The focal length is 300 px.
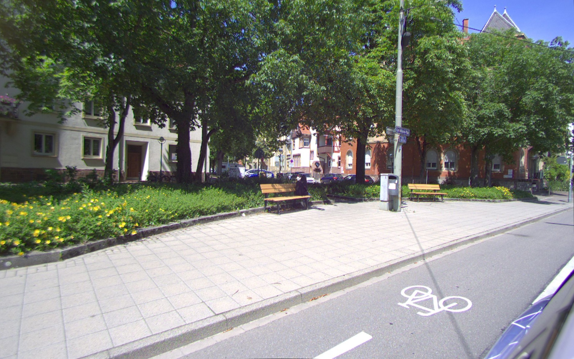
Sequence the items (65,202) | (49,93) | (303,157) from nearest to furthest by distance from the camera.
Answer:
(65,202)
(49,93)
(303,157)

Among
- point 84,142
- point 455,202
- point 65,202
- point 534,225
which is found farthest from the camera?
point 84,142

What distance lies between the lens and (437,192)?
14706 millimetres

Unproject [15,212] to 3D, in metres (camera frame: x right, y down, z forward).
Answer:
(-3.93, 0.51, 4.36)

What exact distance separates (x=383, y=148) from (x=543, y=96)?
1917cm

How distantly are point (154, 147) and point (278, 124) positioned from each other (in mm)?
16715

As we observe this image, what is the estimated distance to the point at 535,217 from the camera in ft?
36.1

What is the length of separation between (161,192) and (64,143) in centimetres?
1840

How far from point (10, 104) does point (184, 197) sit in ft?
63.1

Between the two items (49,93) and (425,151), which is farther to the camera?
(425,151)

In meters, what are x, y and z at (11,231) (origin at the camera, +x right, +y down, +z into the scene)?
(-3.61, 0.71, 3.95)

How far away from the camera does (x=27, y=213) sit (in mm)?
4343

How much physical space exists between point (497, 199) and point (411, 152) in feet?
66.0

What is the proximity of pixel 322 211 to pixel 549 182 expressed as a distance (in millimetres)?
37325

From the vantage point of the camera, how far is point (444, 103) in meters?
16.3

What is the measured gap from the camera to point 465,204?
46.2 ft

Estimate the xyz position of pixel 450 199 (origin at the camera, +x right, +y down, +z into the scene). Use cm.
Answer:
(876, 120, 1552)

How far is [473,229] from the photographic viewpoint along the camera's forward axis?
7932mm

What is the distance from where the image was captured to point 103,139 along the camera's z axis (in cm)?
2373

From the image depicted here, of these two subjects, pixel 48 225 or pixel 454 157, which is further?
pixel 454 157

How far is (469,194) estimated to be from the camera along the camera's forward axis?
16.4m

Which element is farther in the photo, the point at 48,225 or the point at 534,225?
the point at 534,225

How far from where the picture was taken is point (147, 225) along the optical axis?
19.0 feet
